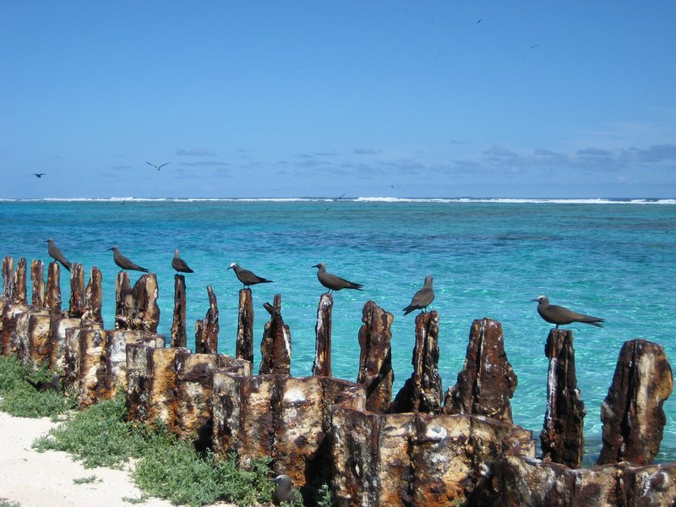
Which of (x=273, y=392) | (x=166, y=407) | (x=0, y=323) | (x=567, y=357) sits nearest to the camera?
(x=567, y=357)

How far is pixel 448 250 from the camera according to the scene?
33.6 meters

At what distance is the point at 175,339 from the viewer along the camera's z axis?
898 centimetres

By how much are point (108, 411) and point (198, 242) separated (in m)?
33.8

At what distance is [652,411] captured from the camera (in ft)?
15.4

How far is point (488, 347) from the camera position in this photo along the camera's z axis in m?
5.56

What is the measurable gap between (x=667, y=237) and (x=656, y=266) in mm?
16396

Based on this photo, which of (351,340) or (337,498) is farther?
(351,340)

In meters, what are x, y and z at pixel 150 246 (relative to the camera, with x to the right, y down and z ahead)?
(-10.10, -0.39, 38.53)

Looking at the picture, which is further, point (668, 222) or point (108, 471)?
point (668, 222)

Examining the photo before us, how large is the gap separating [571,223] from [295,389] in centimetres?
5634

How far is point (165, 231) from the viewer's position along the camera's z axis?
50594 millimetres

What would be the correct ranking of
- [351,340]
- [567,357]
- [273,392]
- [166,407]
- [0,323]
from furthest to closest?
[351,340] → [0,323] → [166,407] → [273,392] → [567,357]

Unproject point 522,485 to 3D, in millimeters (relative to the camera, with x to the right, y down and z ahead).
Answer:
(1132, 1422, 4379)

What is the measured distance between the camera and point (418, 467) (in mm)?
5086

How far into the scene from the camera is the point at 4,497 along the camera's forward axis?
5.95 metres

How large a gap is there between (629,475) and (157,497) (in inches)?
149

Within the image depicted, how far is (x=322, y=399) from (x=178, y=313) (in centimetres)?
345

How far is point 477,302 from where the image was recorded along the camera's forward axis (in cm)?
1917

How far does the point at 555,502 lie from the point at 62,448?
497 centimetres

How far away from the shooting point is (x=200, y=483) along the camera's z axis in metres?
6.05

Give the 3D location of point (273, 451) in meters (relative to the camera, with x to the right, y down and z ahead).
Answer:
(-0.54, 1.67, 6.01)
